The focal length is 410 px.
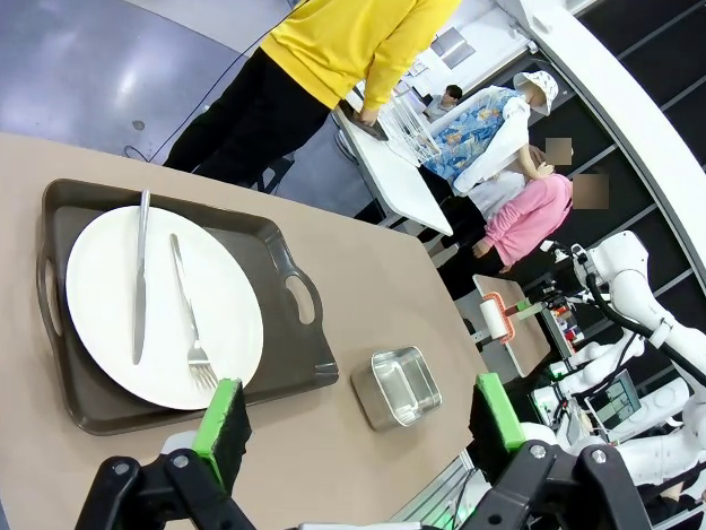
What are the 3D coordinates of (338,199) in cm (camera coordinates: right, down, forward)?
(-10.4, -46.4, 288.1)

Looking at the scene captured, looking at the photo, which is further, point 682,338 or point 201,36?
point 201,36

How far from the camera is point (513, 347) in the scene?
1.973 metres

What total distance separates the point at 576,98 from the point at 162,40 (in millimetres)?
3839

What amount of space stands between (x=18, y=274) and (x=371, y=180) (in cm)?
116.2

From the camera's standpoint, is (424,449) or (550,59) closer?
(424,449)

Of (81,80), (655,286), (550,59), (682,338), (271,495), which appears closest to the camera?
(271,495)

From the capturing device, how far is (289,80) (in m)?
1.102

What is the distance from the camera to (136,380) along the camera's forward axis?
35.1 centimetres

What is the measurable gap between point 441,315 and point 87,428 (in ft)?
3.031

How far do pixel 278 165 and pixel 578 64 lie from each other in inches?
136.68

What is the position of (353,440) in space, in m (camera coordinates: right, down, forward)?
(0.000, 0.255, 0.562)

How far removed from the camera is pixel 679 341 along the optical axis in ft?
1.962

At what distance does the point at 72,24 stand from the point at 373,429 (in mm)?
2595

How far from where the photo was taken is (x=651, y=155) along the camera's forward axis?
3.120 meters

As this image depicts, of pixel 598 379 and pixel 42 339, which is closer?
pixel 42 339

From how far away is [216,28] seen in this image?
2.821 m

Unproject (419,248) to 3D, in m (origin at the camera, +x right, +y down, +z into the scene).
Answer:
(0.205, -0.053, 1.253)

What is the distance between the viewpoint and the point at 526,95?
191.1 cm

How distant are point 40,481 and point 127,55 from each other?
2492mm

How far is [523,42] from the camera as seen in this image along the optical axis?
145.88 inches

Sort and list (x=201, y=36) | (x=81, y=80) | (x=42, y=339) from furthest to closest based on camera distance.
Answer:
(x=201, y=36) > (x=81, y=80) > (x=42, y=339)

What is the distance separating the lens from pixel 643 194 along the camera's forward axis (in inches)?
129.37
